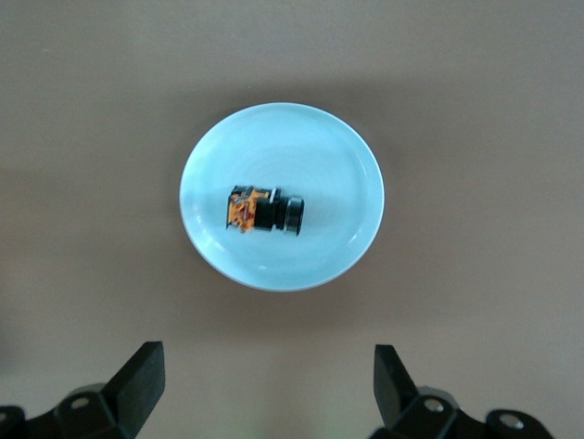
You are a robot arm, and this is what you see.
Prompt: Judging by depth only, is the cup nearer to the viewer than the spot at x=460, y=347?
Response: no cup in this image

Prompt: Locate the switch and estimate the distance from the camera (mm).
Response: x=263, y=210, 316 millimeters

